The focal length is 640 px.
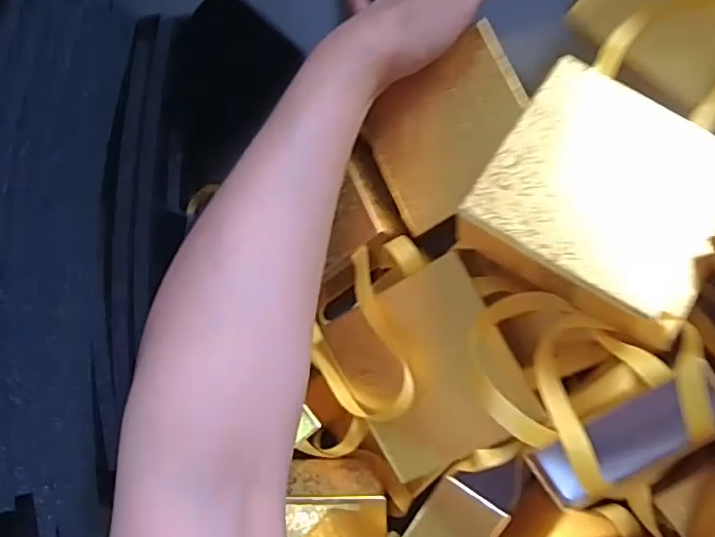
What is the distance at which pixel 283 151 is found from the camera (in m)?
0.28

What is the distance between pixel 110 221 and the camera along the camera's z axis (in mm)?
380

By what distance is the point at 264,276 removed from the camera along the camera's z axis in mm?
255

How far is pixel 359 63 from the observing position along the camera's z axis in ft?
0.99

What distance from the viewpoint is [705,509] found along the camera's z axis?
254mm

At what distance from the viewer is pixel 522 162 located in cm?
25.1

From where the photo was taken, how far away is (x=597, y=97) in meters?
0.25

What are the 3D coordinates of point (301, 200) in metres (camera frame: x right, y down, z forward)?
(-0.025, -0.028, 0.276)

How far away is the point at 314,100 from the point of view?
11.41 inches

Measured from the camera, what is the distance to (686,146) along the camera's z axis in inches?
9.60
